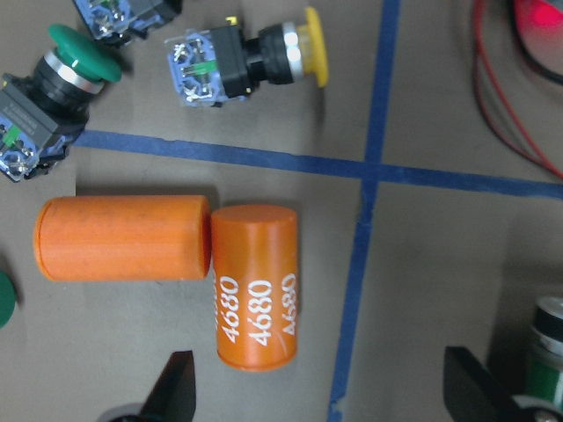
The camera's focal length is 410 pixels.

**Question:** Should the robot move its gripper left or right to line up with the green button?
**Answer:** left

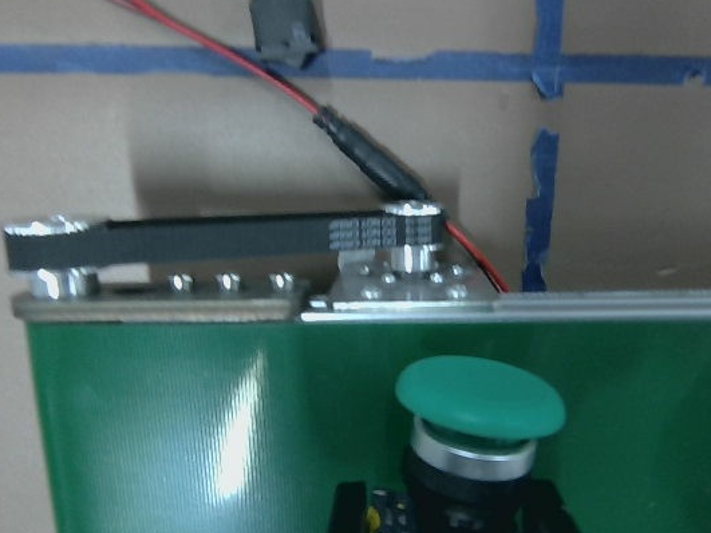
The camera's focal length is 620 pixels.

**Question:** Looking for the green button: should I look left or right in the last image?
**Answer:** right

